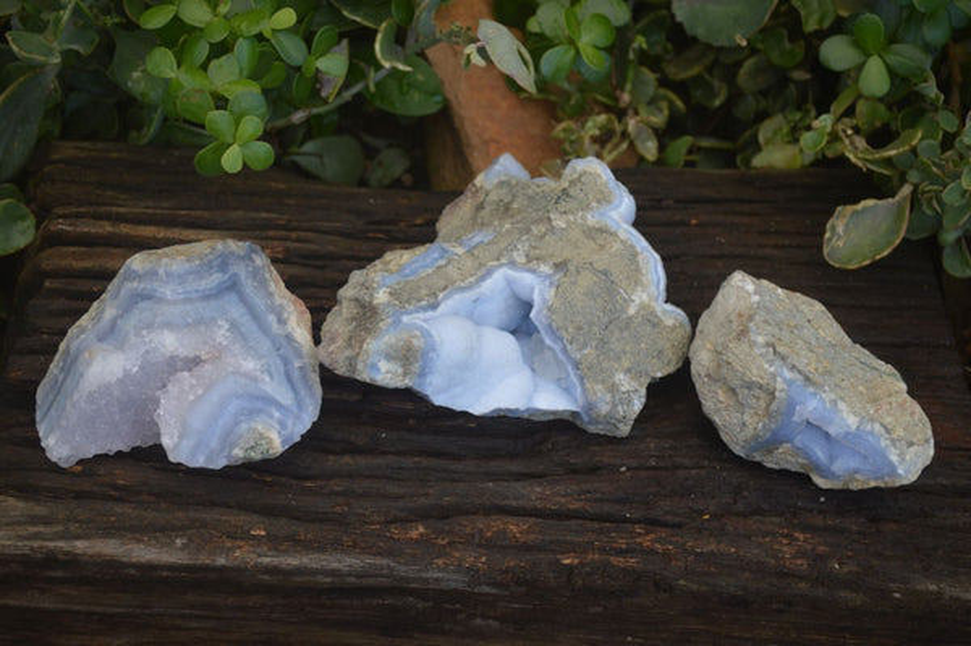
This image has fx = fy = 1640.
| the small round green leaf near (866, 230) to the mineral specimen near (517, 305) straight line | 0.145m |
| width (the mineral specimen near (517, 305)) | 0.124m |
| the small round green leaf near (866, 230) end-to-end length | 0.040m |
| the small round green leaf near (866, 230) width estimate | 0.023m |
